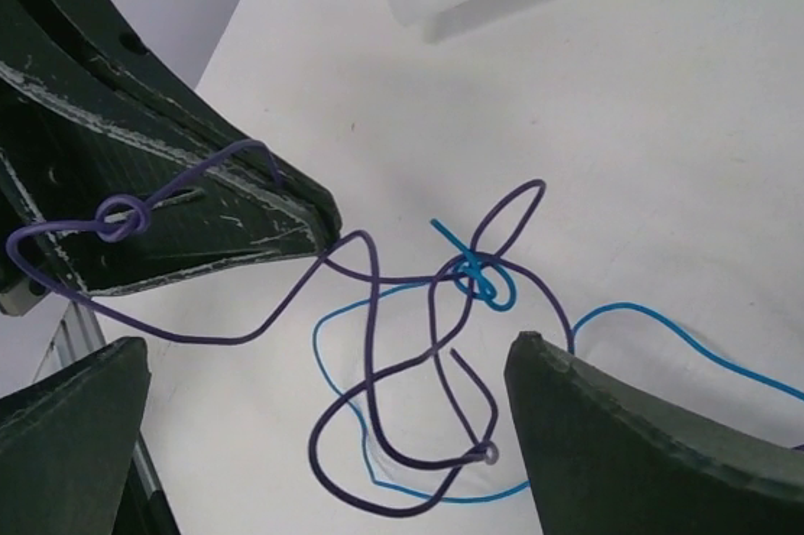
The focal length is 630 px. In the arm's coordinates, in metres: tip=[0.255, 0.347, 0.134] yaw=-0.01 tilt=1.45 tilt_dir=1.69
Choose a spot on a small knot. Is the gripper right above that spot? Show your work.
Small knot: pixel (123, 204)
Going straight down, the gripper lands at: (586, 430)
Offset right in the image ≈ -0.044 m
Offset up in the image ≈ 0.048 m
Image right, in the arm's axes = (cos(yaw), sin(yaw)) = (cos(-0.01), sin(-0.01)) = (1.000, -0.010)
Image up, in the arm's axes = (-sin(yaw), cos(yaw)) = (0.010, 1.000)
Move = offset right × image right + offset up × image up = -0.044 × (1.000, -0.010) + 0.048 × (0.010, 1.000) = (-0.044, 0.048) m
New position = tip + move = (0.255, 0.347) + (-0.044, 0.048) = (0.211, 0.395) m
Distance to move = √((-0.044)² + 0.048²) = 0.065 m
Lined up (within 0.02 m)? 0.065 ≥ 0.02, so no
